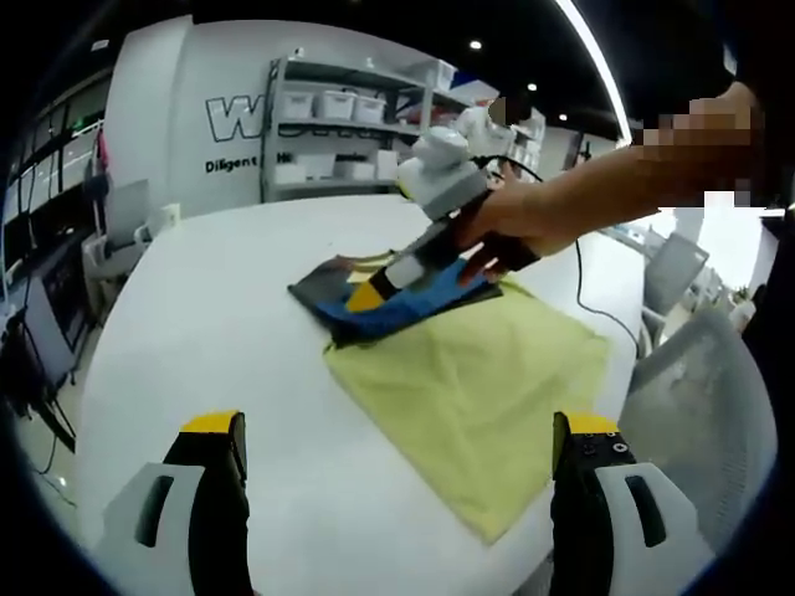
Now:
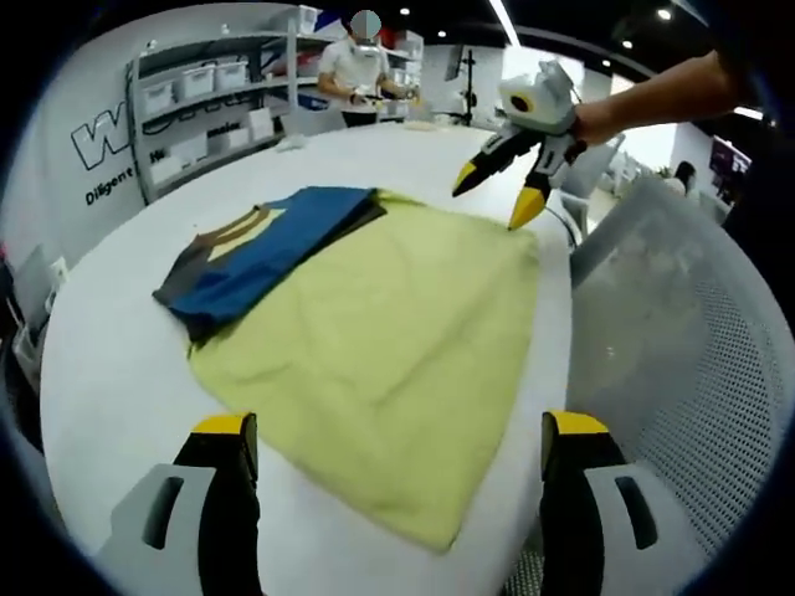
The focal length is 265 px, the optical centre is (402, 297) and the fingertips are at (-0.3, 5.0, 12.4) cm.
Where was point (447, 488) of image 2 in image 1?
[509, 500]
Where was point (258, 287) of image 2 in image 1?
[400, 321]
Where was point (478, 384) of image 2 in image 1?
[545, 437]
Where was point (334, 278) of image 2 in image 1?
[461, 335]
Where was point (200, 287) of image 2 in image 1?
[345, 301]
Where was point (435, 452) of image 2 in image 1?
[508, 473]
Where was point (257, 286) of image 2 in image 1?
[399, 319]
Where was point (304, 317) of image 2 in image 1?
[434, 355]
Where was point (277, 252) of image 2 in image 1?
[417, 299]
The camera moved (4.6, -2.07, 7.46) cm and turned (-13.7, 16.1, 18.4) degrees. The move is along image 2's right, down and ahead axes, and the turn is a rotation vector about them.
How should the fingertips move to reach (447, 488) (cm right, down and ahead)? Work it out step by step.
Match in image 1: (509, 500)
Lens distortion: too large to triangulate
Depth by eye ≈ 11.8 cm
Right of the camera ≈ 2.5 cm
Down from the camera ≈ 10.7 cm
From the fingertips = (right, down, depth) - fingertips = (2.5, 10.7, 11.8) - (-0.3, 5.0, 12.4) = (2.8, 5.7, -0.6) cm
Between the fingers? no
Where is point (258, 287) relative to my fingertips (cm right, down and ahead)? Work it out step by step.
Match in image 1: (400, 321)
Lens distortion: too large to triangulate
Depth by eye ≈ 23.0 cm
Right of the camera ≈ -13.9 cm
Down from the camera ≈ -1.0 cm
From the fingertips = (right, down, depth) - fingertips = (-13.9, -1.0, 23.0) - (-0.3, 5.0, 12.4) = (-13.6, -6.0, 10.6) cm
Between the fingers? no
